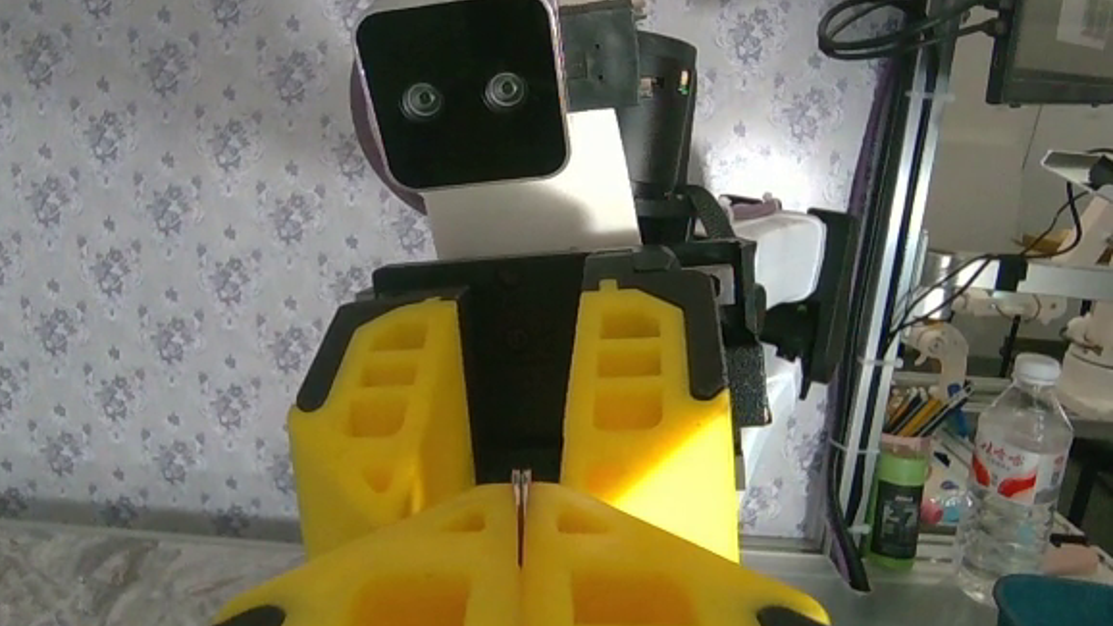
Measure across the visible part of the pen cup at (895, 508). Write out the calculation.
Actual size ≈ 12.0 cm
Edge pixels: (887, 565), (906, 439)
Apparent size = sqrt((906 - 887)^2 + (565 - 439)^2) = 127 px
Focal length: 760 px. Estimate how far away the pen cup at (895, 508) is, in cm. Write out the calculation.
Depth = focal length * actual size / apparent size = 760 * 12.0 / 127 = 71.8 cm
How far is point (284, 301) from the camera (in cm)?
72.1
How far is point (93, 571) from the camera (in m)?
0.633
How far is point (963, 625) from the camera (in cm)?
64.3
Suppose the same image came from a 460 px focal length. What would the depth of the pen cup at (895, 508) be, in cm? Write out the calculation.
Depth = focal length * actual size / apparent size = 460 * 12.0 / 127 = 43.5 cm
